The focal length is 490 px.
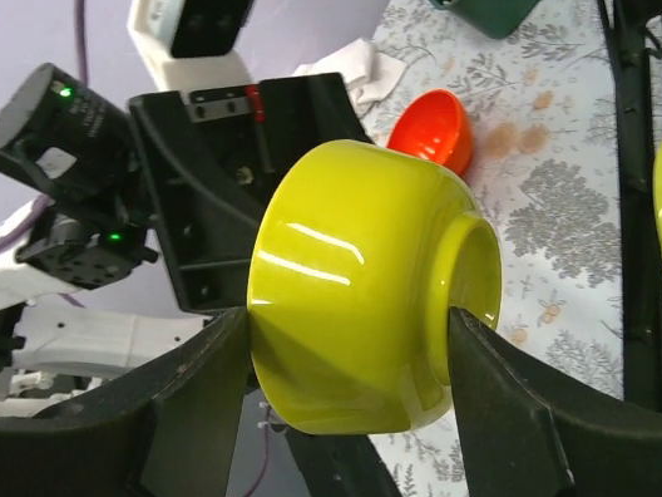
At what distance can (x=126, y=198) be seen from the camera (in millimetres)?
312

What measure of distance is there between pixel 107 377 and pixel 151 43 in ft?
1.446

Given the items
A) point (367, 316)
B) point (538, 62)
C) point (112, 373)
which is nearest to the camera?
point (367, 316)

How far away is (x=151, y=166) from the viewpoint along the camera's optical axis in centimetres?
21.2

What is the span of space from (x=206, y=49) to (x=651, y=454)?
0.261m

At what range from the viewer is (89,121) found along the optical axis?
0.874 ft

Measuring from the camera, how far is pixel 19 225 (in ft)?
1.201

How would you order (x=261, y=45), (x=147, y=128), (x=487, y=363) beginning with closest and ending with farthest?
(x=487, y=363) < (x=147, y=128) < (x=261, y=45)

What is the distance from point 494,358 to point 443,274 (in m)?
0.051

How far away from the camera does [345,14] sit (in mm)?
791

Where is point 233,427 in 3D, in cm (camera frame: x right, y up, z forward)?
(-2.3, -4.3, 11.8)

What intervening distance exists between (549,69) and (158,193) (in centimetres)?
39.8

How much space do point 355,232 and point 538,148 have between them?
36.3 cm

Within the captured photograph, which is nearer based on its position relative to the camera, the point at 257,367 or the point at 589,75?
the point at 257,367

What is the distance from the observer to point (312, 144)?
0.960ft

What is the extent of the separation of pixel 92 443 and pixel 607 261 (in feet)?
1.258

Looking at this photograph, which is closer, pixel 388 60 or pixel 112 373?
pixel 112 373

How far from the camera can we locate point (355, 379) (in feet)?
0.483

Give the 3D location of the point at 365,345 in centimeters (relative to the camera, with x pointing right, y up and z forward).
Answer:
(1.0, -2.8, 14.2)

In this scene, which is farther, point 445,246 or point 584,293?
point 584,293

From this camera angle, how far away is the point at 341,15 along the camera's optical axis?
79.0 centimetres

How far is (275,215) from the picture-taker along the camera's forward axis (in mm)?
150

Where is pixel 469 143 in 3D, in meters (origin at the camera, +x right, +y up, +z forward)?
(0.135, 0.102, 0.473)
